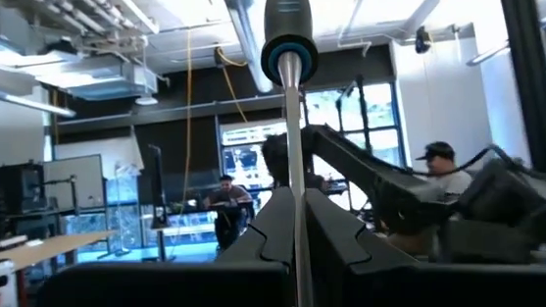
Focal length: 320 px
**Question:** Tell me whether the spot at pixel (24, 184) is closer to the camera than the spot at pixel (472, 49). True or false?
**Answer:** True

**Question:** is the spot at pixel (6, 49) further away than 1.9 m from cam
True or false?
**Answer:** True

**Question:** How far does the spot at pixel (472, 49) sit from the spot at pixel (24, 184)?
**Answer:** 5.94 m

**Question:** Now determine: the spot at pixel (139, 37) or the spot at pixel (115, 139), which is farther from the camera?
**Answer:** The spot at pixel (115, 139)

